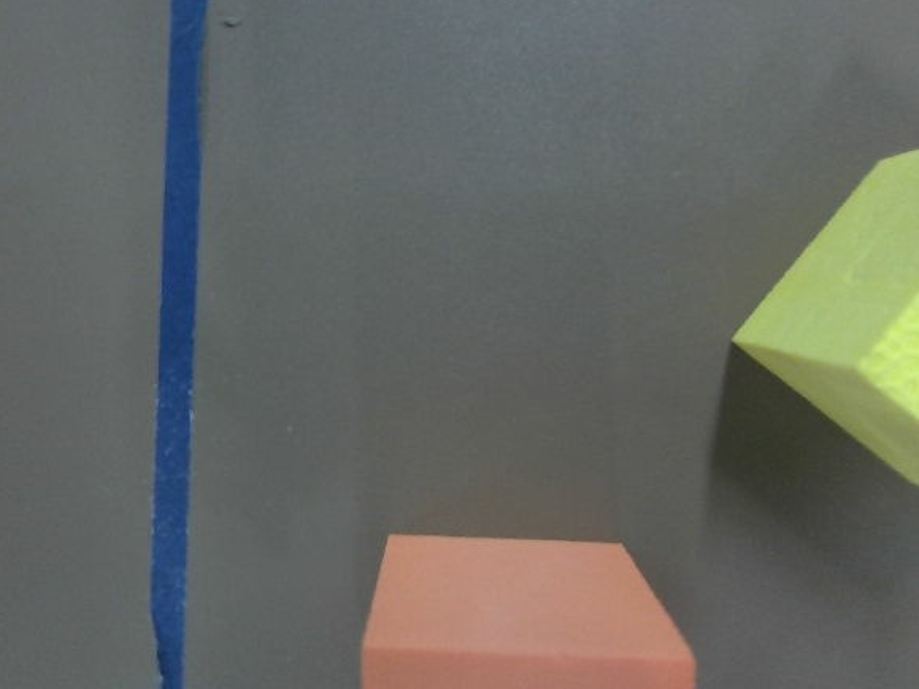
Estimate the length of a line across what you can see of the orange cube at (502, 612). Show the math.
True size ≈ 6.2 cm
Endpoints: (372, 612), (665, 612)
Size in the image = 665 − 372 = 293 px
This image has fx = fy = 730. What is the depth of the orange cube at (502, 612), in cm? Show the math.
Distance = focal length × true size ÷ size in the image = 730 × 6.2 ÷ 293 = 15.4 cm
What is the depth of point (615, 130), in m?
0.192
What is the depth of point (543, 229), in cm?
19.4
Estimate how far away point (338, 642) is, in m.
0.201
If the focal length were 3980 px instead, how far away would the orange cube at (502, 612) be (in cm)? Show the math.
Distance = focal length × true size ÷ size in the image = 3980 × 6.2 ÷ 293 = 84.2 cm
